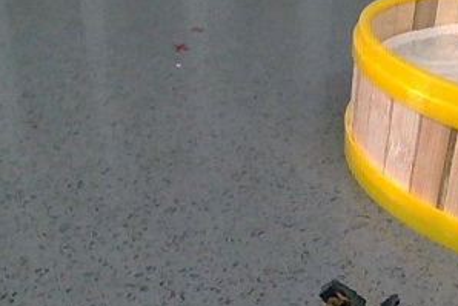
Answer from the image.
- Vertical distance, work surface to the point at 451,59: 0.030 m.
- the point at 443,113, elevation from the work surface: 0.057 m.
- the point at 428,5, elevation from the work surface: 0.059 m.
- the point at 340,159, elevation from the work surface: 0.000 m.
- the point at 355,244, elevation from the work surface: 0.000 m.
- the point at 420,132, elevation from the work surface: 0.044 m.
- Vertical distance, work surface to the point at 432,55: 0.032 m.
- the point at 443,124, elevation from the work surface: 0.051 m.
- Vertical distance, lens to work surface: 0.146 m.
